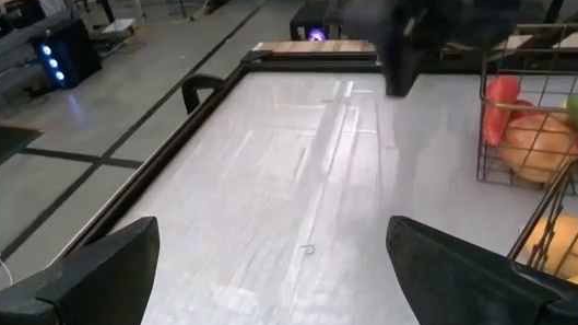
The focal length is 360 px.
**Going 400 millimetres along the direction the fingers point: short of the yellow round fruit at pixel (568, 224) still? Yes or no?**
No

**The yellow round fruit at pixel (568, 224), left or right of the fingertips, and how much? No need to be exact. Say it as you would aloud.**
Two hundred eighty-six millimetres to the right

